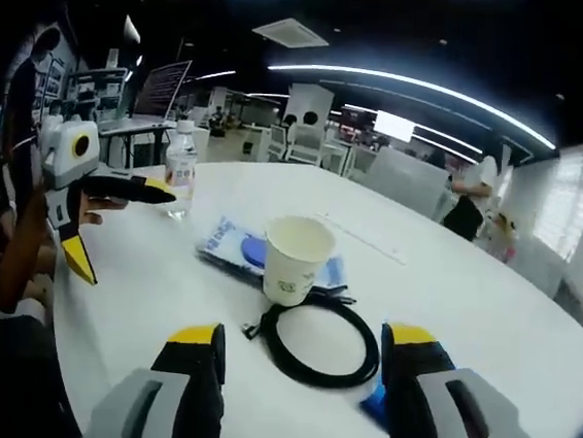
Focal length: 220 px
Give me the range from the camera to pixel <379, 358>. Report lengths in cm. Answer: roughly 19.6 cm
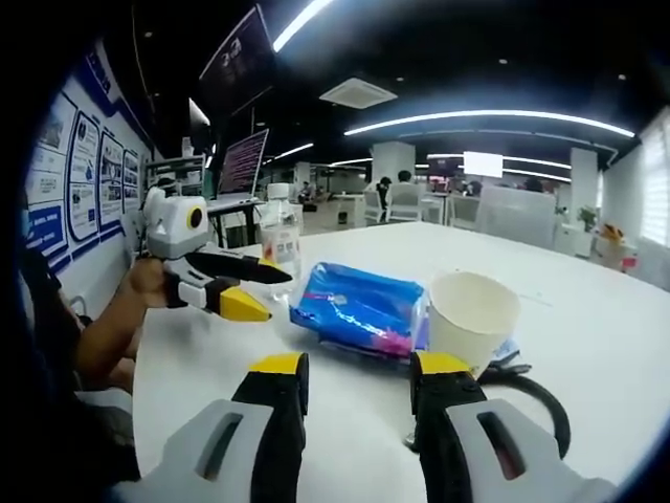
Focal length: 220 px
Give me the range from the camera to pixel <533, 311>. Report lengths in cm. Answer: roughly 29.1 cm
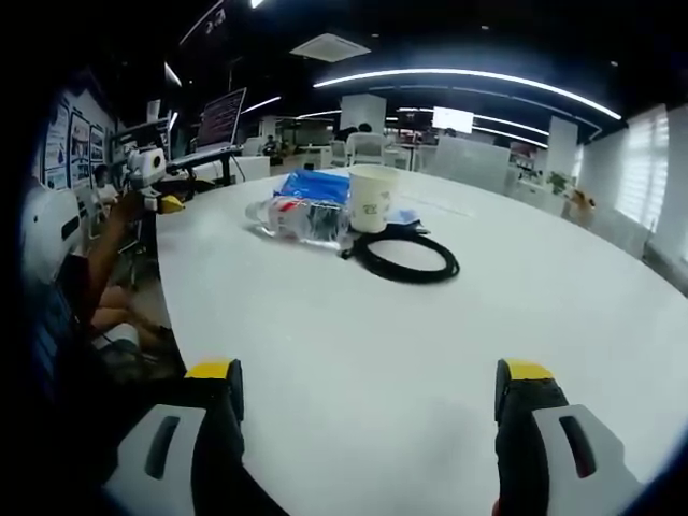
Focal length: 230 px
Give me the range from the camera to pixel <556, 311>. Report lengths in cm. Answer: roughly 21.7 cm
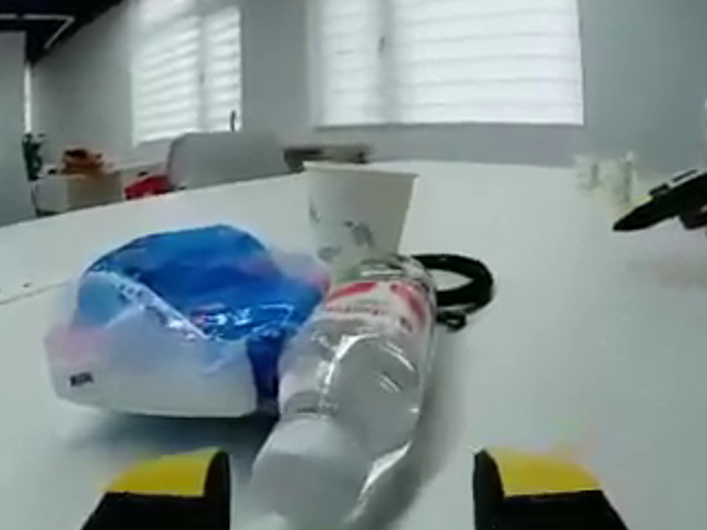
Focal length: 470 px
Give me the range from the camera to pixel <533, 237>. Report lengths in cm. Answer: roughly 53.9 cm
